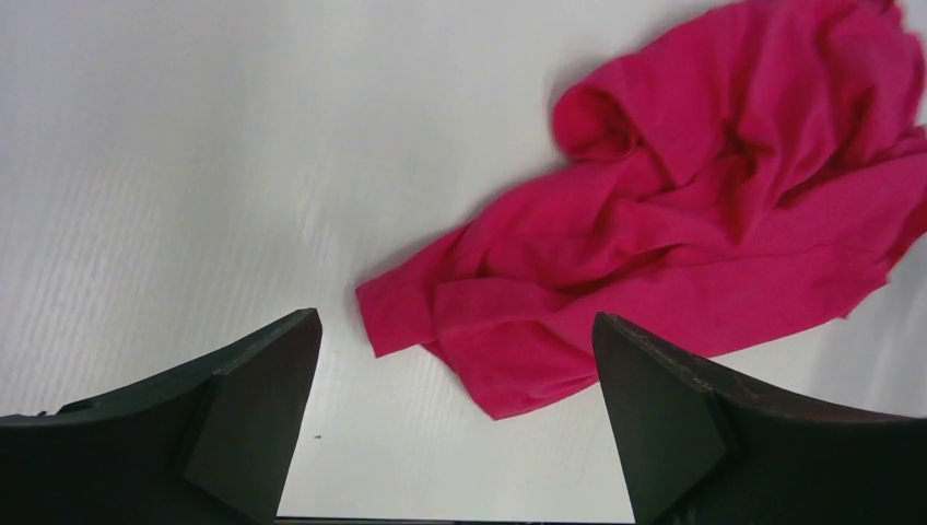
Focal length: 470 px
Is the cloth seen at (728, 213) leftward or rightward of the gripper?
right
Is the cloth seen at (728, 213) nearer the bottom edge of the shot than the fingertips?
no
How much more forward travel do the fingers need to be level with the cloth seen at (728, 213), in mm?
129
